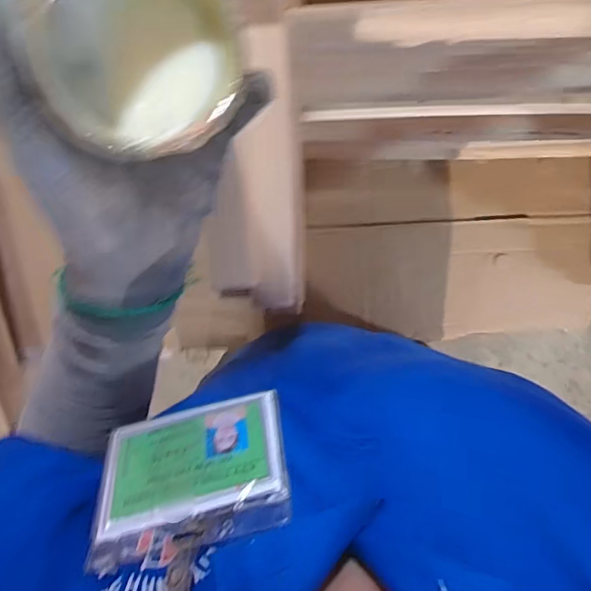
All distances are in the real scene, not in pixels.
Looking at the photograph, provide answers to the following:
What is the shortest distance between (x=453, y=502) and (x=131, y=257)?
200 mm

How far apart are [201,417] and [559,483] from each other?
7.65 inches

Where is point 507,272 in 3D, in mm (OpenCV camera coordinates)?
(274, -30, 662)

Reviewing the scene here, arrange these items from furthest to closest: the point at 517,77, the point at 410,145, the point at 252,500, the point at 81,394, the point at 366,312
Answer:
1. the point at 366,312
2. the point at 410,145
3. the point at 517,77
4. the point at 81,394
5. the point at 252,500

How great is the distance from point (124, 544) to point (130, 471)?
41 mm

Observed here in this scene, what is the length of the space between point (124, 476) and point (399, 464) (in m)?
0.15

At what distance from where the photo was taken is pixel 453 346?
1354mm

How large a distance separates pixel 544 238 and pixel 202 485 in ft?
1.81

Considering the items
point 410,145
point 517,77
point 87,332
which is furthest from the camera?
point 410,145

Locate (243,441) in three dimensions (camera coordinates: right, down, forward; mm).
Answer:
(-28, 79, 275)

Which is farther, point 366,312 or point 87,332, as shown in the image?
point 366,312

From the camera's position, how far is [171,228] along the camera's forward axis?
25.0cm

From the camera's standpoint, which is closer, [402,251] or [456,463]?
[456,463]

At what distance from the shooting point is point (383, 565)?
21.7 centimetres

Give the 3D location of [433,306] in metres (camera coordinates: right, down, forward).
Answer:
(0.182, 0.015, 0.676)

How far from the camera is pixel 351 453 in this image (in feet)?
0.92

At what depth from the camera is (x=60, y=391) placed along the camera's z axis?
309 millimetres

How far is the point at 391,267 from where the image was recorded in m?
0.67

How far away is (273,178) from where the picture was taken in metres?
0.35

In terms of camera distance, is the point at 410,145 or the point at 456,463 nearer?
the point at 456,463

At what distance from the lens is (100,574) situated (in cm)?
23.7

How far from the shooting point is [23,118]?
0.20m

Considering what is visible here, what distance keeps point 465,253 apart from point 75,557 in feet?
1.82
